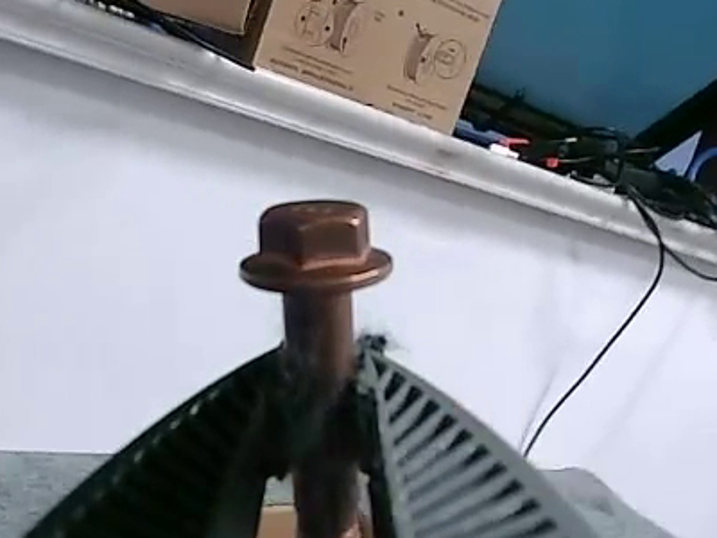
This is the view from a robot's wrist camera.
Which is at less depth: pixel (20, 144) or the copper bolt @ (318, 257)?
The copper bolt @ (318, 257)
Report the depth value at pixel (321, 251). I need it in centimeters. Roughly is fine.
12 centimeters
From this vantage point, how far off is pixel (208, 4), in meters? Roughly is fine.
0.42 meters
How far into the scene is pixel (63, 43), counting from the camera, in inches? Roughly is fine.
16 inches
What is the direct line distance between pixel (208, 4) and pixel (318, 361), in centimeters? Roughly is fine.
35 centimeters
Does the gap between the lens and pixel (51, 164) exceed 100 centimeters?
No
